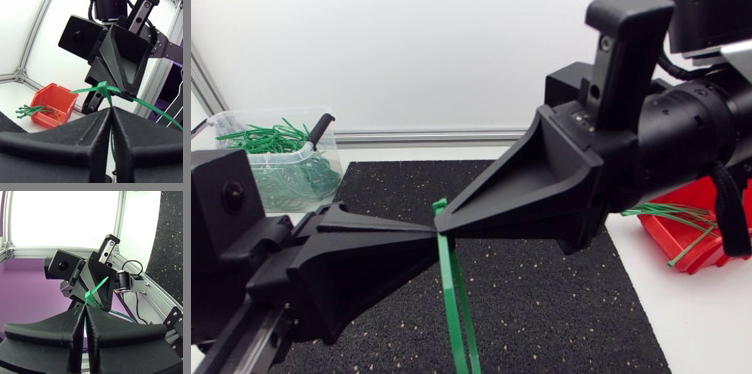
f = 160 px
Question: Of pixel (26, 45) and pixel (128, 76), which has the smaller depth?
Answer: pixel (128, 76)

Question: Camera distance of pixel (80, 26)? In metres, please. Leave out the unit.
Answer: 0.183

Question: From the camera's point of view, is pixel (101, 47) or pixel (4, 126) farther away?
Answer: pixel (4, 126)

